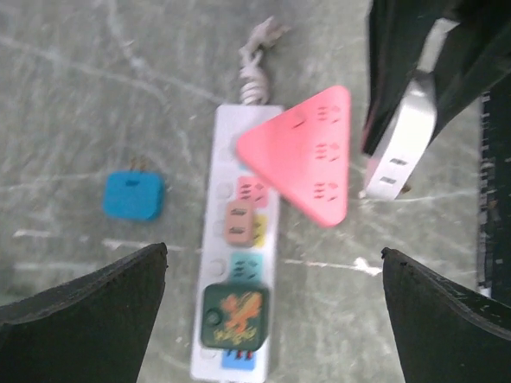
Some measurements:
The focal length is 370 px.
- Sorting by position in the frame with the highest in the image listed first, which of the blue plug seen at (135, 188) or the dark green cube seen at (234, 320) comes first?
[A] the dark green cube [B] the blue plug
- B
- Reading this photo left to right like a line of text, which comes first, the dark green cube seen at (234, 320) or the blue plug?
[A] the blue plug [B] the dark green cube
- A
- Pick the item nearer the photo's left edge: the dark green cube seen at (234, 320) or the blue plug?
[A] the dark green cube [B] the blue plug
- B
